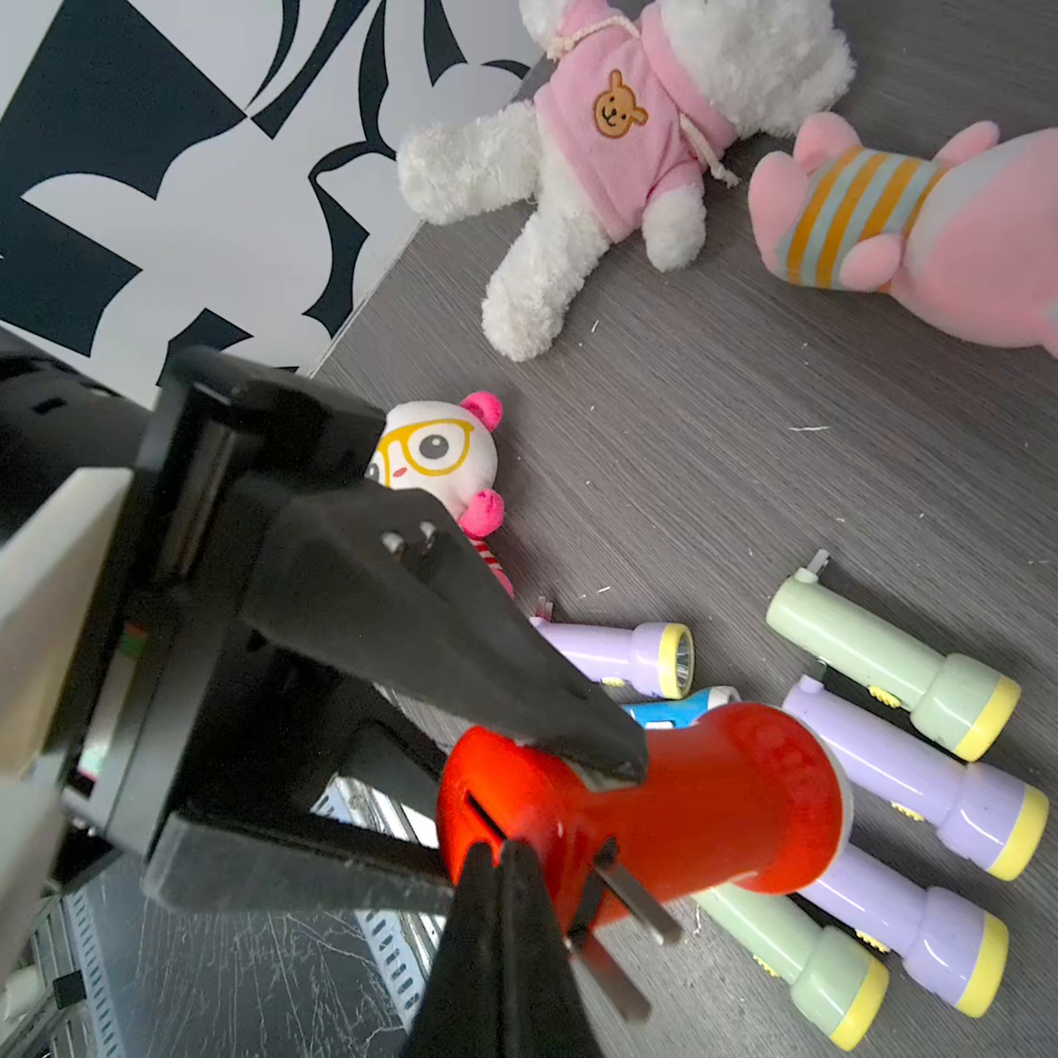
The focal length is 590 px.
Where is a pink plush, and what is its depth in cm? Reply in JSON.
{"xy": [1007, 236], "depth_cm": 28.6}
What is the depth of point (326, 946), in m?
0.503
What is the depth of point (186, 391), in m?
0.097
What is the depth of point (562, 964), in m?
0.069
